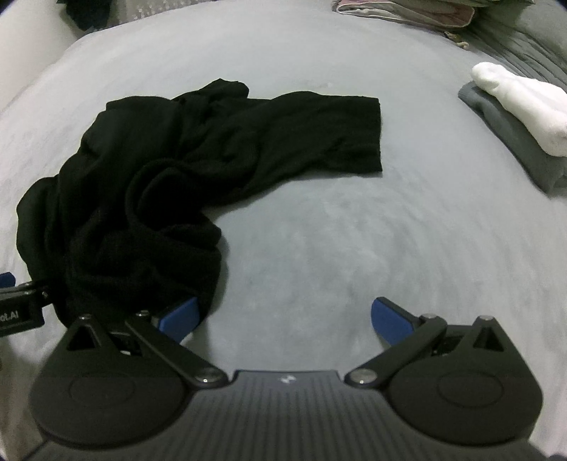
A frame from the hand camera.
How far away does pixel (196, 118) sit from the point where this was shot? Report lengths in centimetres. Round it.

21

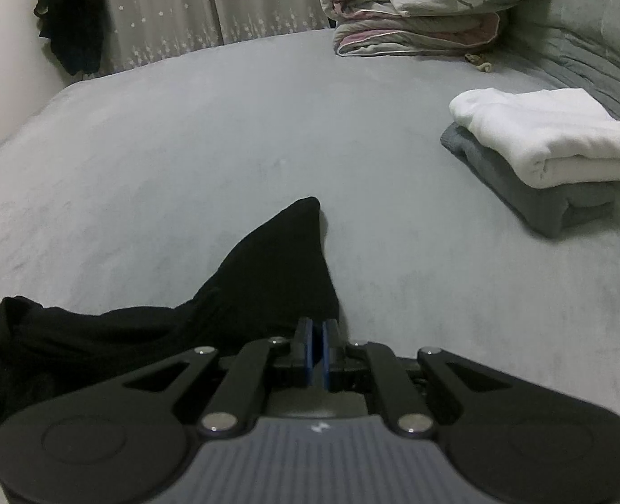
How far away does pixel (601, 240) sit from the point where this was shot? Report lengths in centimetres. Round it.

23

